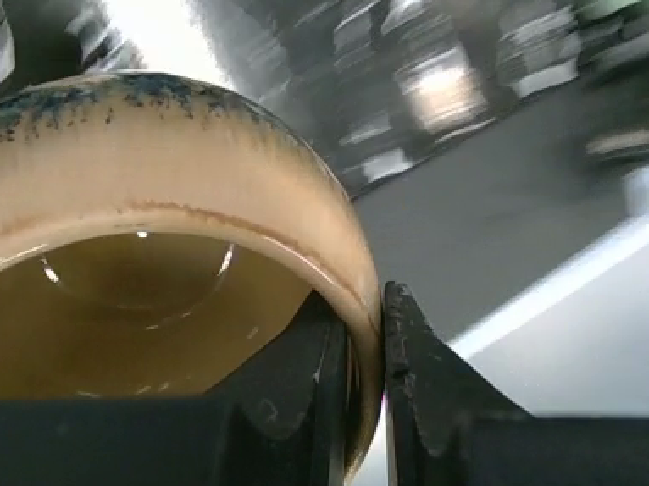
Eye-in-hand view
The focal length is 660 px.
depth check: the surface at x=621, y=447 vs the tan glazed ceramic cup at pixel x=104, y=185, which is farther The tan glazed ceramic cup at pixel x=104, y=185.
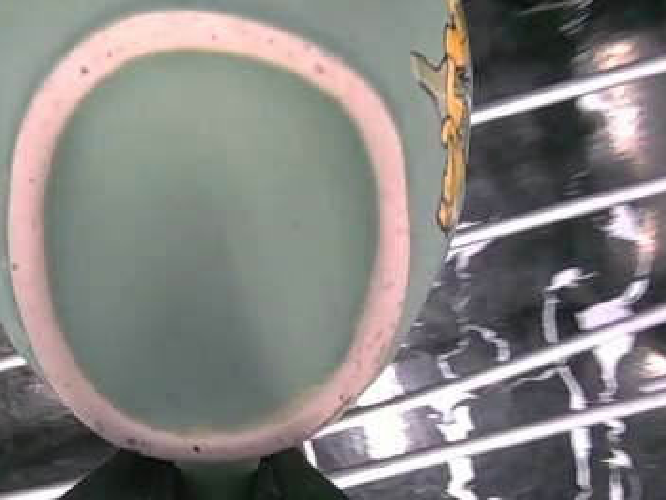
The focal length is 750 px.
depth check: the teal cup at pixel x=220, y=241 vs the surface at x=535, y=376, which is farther The surface at x=535, y=376.
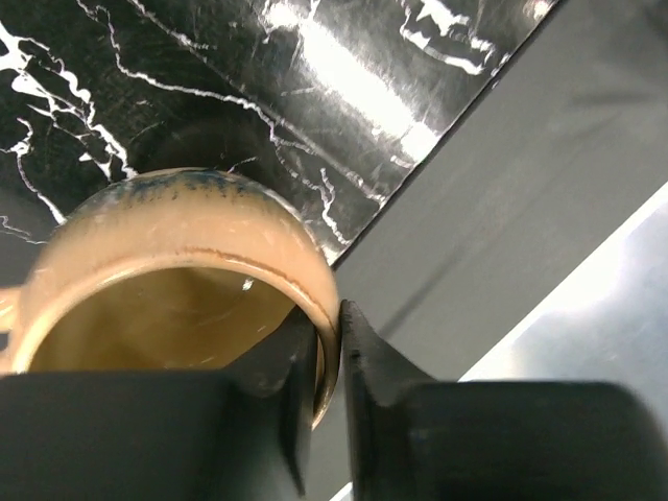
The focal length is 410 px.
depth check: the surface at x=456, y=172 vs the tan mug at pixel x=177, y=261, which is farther The surface at x=456, y=172.
